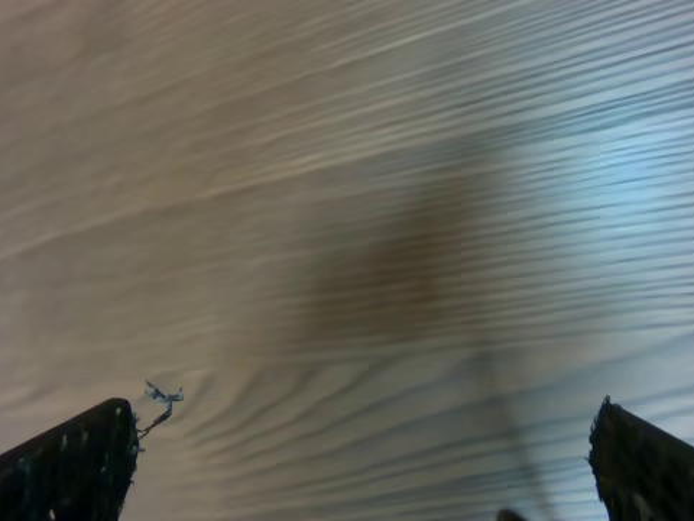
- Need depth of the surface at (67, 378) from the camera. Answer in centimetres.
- 28.3 centimetres
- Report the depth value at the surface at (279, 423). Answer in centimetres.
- 23.7 centimetres
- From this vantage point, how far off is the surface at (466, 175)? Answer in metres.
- 0.194 metres
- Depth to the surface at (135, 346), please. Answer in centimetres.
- 26.3 centimetres
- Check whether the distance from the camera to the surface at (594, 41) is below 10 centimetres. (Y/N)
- N
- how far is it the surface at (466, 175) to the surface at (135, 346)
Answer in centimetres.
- 19.7 centimetres
